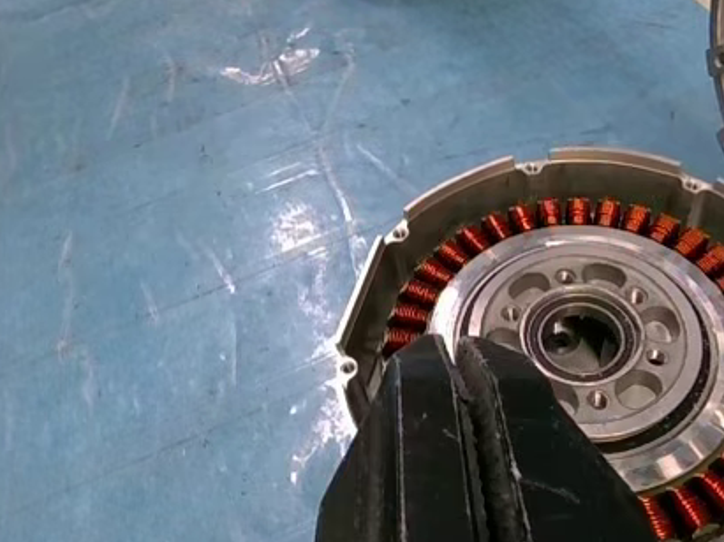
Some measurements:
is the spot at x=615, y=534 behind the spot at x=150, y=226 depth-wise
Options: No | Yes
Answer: No
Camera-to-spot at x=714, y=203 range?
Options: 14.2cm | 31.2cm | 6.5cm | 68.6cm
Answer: 14.2cm
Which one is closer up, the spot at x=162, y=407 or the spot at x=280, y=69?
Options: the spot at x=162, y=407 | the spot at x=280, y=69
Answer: the spot at x=162, y=407
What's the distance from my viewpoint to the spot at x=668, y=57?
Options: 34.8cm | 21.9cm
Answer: 21.9cm
